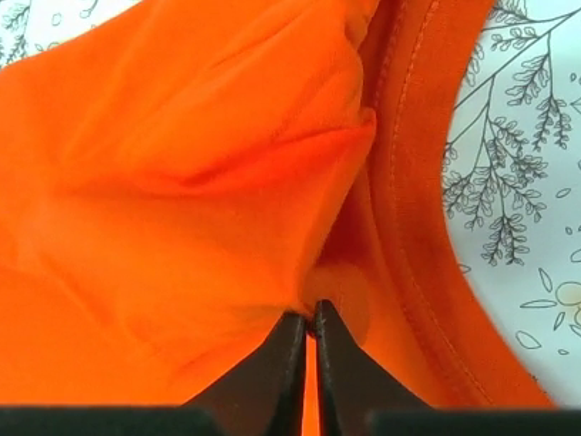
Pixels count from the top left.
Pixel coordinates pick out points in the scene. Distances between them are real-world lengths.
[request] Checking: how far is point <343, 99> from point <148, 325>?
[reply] 128 millimetres
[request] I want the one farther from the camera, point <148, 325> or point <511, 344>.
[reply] Point <148, 325>
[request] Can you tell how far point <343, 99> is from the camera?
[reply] 176 millimetres
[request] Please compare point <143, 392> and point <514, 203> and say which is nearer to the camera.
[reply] Point <514, 203>
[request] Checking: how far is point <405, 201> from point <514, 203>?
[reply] 36 millimetres
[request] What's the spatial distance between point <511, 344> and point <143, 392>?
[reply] 173 millimetres
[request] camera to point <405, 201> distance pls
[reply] 193 millimetres
